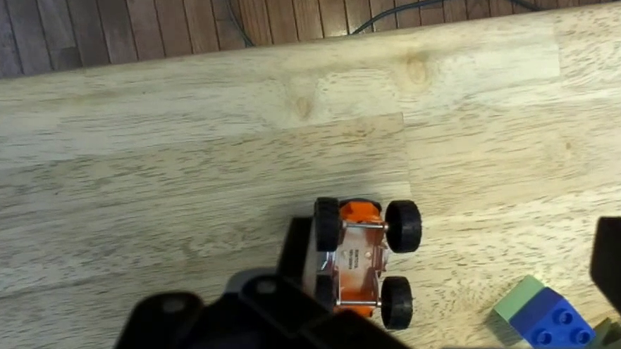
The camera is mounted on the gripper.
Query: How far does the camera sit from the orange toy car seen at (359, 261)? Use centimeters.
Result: About 26.5 cm
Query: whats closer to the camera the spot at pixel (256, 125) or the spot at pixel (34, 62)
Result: The spot at pixel (256, 125)
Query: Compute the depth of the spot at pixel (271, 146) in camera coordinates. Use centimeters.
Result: About 28.7 cm
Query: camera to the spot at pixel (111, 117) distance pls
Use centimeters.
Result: About 28.0 cm
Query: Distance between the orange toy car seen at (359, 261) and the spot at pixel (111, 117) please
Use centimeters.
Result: About 15.0 cm
